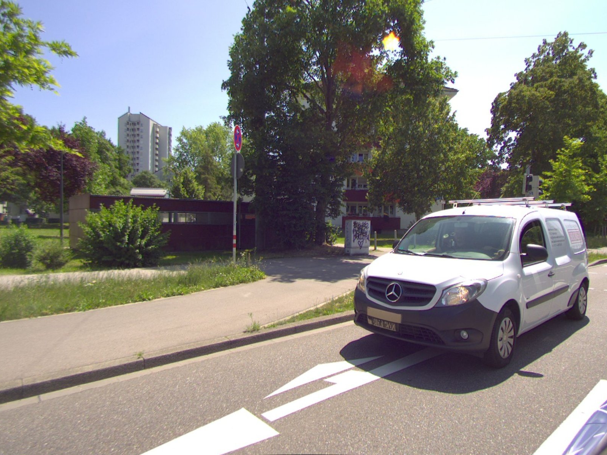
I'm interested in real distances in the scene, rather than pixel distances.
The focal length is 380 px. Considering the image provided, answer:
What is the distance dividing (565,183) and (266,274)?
20.6m

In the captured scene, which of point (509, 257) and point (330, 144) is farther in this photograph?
point (330, 144)

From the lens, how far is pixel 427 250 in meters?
5.12

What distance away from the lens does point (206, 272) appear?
8262mm

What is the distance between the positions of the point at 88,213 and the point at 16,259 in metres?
2.27

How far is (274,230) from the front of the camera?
49.9 ft

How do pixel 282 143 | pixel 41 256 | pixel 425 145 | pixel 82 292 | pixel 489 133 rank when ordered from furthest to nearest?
1. pixel 489 133
2. pixel 425 145
3. pixel 282 143
4. pixel 41 256
5. pixel 82 292

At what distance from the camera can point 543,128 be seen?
2690 cm

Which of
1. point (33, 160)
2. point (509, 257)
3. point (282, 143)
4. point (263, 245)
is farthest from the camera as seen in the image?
point (33, 160)

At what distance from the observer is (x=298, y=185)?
1460 cm

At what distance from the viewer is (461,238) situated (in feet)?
19.0

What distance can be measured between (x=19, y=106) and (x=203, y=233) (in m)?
11.5

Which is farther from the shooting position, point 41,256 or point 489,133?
point 489,133

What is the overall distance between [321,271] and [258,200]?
5.34 meters

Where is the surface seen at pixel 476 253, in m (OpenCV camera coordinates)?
(2.15, 0.30, 4.66)

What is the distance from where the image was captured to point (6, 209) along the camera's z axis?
239 feet

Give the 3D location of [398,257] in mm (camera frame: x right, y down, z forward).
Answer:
(1236, 371, 4877)

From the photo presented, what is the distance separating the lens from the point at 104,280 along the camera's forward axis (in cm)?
697

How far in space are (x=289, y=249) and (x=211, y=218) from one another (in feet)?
13.3

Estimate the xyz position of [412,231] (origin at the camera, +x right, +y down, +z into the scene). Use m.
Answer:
(1.61, 0.06, 5.52)

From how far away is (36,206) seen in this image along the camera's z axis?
44.2 m

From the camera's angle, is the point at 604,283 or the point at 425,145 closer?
the point at 604,283

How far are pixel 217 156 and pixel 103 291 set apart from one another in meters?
60.2
